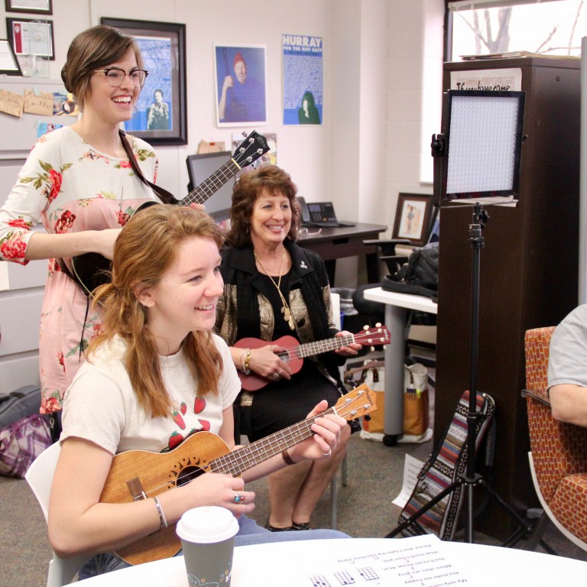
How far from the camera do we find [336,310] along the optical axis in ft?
9.52

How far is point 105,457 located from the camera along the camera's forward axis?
1.36 meters

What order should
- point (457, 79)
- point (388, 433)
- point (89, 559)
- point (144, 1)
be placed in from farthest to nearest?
1. point (144, 1)
2. point (388, 433)
3. point (457, 79)
4. point (89, 559)

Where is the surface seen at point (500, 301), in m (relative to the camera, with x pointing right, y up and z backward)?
(0.68, -0.03, -2.49)

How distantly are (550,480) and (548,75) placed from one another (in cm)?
125

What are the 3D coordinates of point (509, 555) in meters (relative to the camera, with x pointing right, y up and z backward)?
(0.34, -0.41, -1.19)

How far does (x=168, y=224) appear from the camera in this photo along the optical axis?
4.92 ft

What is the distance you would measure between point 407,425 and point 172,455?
2101 mm

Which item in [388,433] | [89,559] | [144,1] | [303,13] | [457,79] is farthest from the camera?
[303,13]

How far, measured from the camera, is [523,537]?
256 centimetres

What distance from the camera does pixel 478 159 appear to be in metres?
2.19

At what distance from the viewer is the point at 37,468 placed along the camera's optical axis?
1.39m

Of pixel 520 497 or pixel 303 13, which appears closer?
pixel 520 497

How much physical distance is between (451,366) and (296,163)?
264 centimetres

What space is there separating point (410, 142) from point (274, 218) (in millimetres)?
2484

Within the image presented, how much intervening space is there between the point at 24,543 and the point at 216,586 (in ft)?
6.23

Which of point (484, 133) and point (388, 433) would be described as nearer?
point (484, 133)

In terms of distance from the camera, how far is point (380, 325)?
2.59 meters

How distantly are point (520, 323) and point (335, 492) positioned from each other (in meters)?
0.85

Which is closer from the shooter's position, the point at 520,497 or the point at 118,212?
the point at 118,212

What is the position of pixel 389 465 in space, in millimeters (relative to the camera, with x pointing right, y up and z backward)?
(410, -734, -3242)

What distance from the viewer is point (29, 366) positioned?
3627mm

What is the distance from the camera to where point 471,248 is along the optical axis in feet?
8.37
